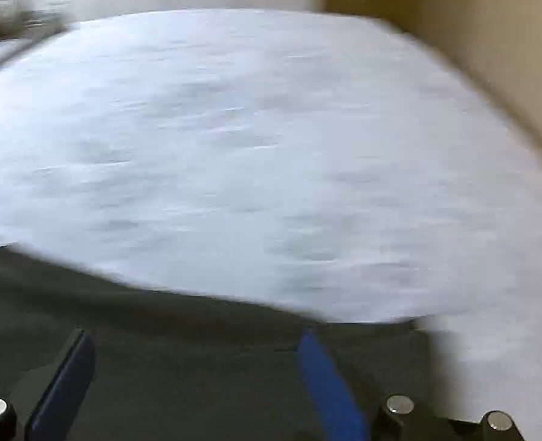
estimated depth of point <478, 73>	225.0 cm.
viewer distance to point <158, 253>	30.5 cm.
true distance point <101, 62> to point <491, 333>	88.8 cm.
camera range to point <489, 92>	214.1 cm.
